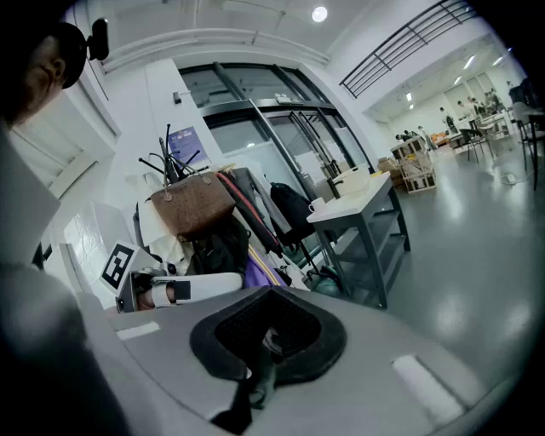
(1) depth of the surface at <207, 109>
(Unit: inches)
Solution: 54.9 inches
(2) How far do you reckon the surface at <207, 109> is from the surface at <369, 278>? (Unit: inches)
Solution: 105.9 inches
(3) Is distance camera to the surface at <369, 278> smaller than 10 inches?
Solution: no
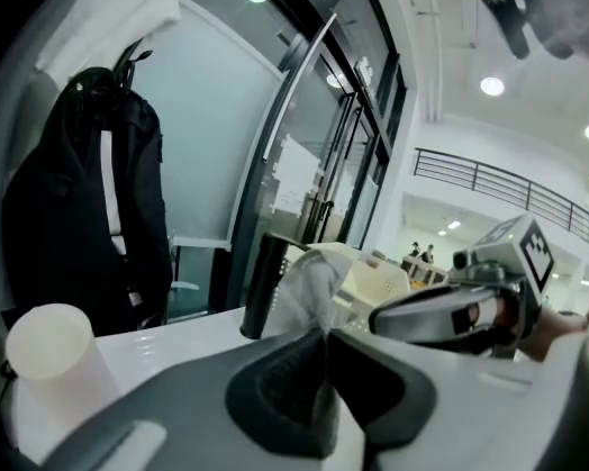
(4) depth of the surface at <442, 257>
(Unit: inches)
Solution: 134.1 inches
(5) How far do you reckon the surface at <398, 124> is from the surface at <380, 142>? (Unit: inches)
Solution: 45.0 inches
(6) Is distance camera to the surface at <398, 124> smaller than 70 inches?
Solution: no
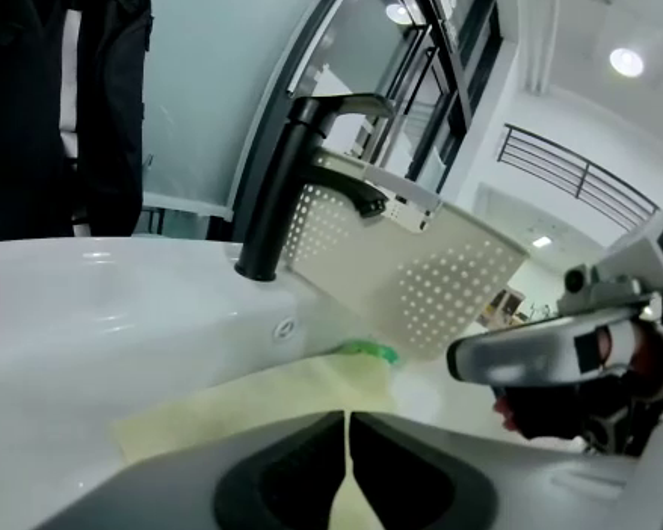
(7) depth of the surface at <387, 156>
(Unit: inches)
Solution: 66.5 inches
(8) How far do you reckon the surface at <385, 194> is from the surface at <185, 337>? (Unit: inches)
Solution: 7.8 inches
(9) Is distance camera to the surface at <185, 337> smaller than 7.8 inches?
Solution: yes
